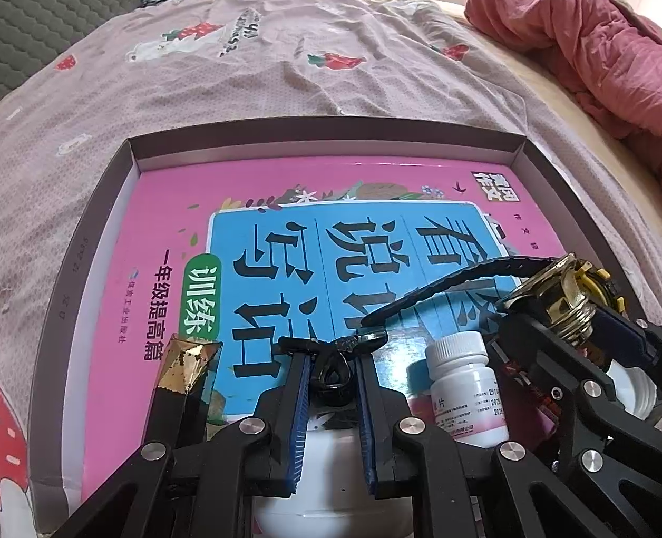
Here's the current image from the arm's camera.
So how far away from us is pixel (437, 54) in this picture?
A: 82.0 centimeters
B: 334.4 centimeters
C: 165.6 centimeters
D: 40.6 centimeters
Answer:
D: 40.6 centimeters
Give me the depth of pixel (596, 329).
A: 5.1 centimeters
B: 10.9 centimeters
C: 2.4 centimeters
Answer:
B: 10.9 centimeters
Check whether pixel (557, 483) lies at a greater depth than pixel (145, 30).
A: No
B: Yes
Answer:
A: No
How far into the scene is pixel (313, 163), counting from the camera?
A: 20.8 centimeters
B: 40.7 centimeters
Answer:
A: 20.8 centimeters
